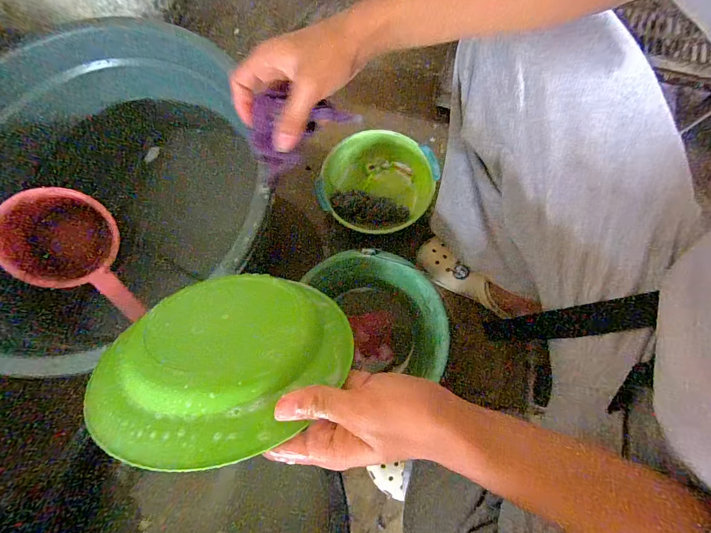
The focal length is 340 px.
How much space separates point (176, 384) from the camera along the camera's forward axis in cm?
22.9

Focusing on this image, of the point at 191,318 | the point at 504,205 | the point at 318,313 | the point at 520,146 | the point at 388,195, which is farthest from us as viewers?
the point at 388,195

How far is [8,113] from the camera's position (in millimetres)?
538

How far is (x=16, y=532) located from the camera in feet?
1.268

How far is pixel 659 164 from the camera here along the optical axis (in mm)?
350

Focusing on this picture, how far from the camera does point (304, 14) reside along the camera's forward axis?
0.986 metres

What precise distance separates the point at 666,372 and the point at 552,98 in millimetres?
267

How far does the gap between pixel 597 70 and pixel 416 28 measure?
0.591 ft

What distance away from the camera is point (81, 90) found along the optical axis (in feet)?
1.854

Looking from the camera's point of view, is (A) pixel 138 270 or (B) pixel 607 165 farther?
(A) pixel 138 270

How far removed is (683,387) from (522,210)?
8.56 inches

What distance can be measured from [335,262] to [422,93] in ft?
1.437

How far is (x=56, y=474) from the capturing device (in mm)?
441

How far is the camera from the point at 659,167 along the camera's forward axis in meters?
0.350

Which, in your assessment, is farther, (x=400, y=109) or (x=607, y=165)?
(x=400, y=109)

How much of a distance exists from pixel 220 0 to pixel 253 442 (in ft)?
3.640

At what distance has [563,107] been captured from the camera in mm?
338

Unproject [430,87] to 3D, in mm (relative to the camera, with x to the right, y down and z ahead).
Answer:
(156, -372, 706)

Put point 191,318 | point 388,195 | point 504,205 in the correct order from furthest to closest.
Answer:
point 388,195
point 504,205
point 191,318

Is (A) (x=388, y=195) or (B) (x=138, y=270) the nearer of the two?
(B) (x=138, y=270)

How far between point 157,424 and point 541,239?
402 mm

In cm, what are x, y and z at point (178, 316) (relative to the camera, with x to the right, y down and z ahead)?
(-15.1, 4.3, 29.0)

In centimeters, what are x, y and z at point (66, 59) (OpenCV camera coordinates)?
(-45.6, -32.7, 53.6)
